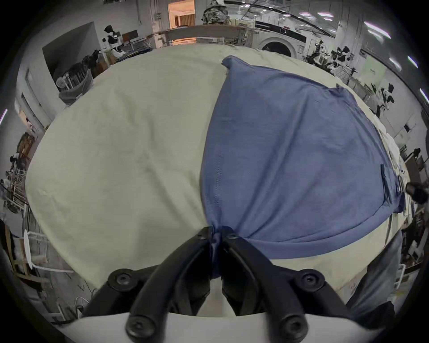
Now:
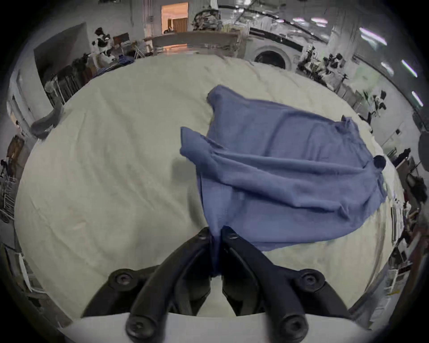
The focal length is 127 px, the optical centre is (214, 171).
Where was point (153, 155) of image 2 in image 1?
[184, 85]
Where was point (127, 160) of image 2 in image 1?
[164, 88]
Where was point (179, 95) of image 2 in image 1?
[199, 62]
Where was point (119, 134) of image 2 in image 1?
[155, 80]
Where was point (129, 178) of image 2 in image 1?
[166, 95]
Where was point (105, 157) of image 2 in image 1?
[144, 90]
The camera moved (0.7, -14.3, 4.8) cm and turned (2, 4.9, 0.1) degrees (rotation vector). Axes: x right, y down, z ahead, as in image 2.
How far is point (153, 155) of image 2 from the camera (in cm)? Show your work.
Match in image 1: (184, 85)
Lens distortion: too large to triangulate
Depth by eye ~ 16.6 cm
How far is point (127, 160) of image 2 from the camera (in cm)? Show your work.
Match in image 1: (164, 88)
Lens distortion: too large to triangulate
Depth by eye ~ 15.7 cm
